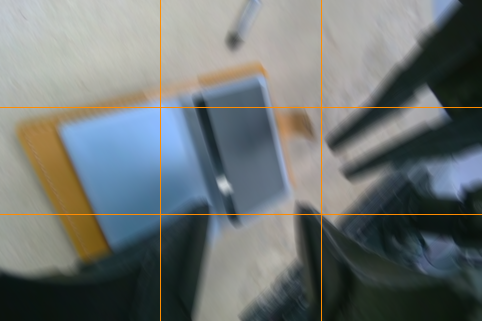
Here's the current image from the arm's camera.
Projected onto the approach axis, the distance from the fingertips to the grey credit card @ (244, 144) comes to 5.8 cm.
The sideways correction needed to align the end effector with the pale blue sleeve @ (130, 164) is 6.3 cm to the left.
